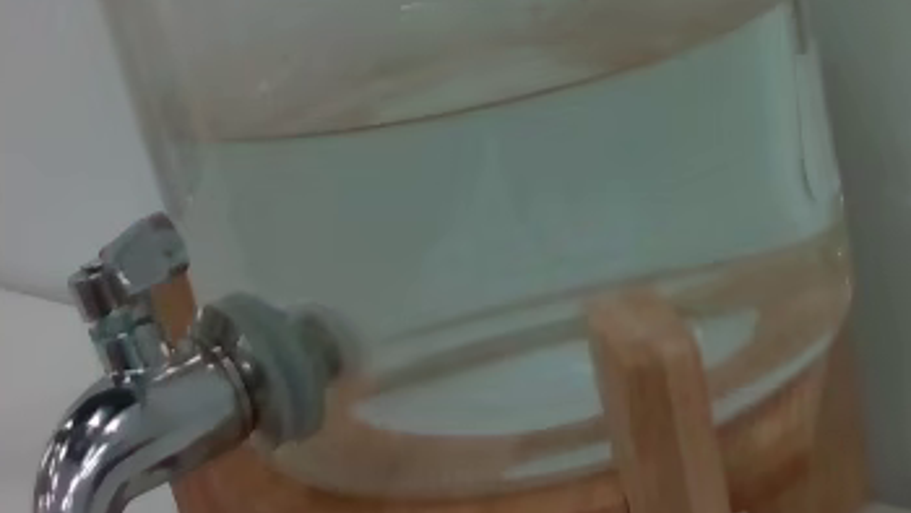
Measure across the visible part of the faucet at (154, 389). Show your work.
Real span ≈ 4.5 cm
Opposite edges: (81, 268), (200, 464)
Span in pixels = √((200 − 81)² + (464 − 268)²) = 229 px
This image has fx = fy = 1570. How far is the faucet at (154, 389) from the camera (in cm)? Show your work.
Distance from the camera = focal length × real span / span in pixels = 1570 × 4.5 / 229 = 30.9 cm
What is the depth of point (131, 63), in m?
0.324
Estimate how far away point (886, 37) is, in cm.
43.2
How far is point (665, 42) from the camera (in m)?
0.311
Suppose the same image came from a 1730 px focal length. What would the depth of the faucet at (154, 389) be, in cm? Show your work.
Distance from the camera = focal length × real span / span in pixels = 1730 × 4.5 / 229 = 34.0 cm
